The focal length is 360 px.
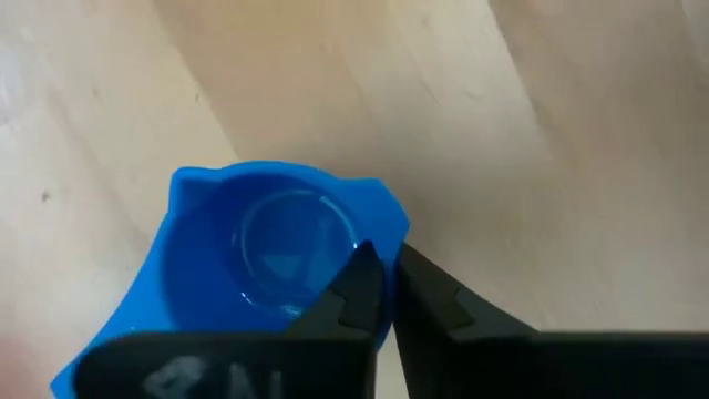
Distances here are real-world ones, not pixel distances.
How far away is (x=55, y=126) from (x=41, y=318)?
0.078 meters

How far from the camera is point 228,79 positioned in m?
0.120

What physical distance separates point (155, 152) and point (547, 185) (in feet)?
0.446

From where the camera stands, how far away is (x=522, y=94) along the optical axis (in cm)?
11.4

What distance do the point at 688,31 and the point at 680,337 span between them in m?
0.118

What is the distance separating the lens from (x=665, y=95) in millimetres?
111

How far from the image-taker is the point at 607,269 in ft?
0.399

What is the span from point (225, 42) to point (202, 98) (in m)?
0.020

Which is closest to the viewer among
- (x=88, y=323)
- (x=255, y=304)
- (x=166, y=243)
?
(x=166, y=243)

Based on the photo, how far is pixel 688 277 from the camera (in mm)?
120

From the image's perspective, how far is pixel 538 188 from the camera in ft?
0.390

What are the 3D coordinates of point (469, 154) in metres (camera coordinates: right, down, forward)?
(0.038, -0.015, 0.119)

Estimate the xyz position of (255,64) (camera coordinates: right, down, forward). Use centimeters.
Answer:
(-3.3, -4.5, 11.9)

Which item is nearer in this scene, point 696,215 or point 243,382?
point 243,382

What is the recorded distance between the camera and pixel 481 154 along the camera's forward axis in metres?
0.118

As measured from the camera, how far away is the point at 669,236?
118 mm

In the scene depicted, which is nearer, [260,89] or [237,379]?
[237,379]

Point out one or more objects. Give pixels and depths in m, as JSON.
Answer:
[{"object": "blue cup", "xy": [260, 266], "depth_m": 0.122}]
